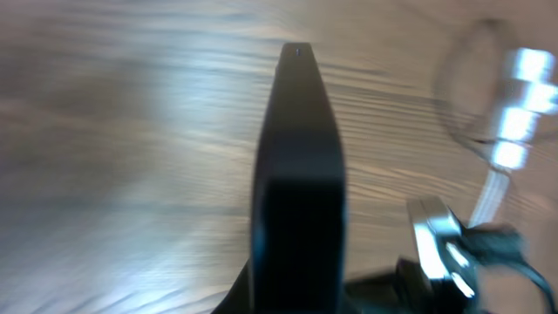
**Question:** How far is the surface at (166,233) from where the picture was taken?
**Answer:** around 274 mm

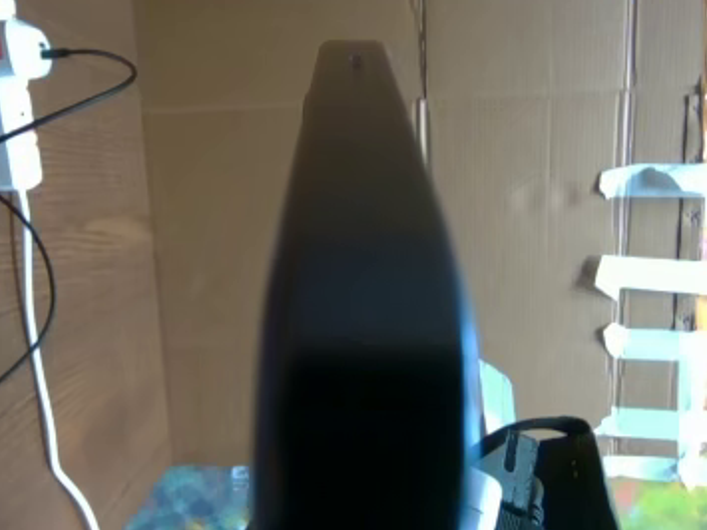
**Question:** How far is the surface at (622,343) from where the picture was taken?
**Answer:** around 1061 mm

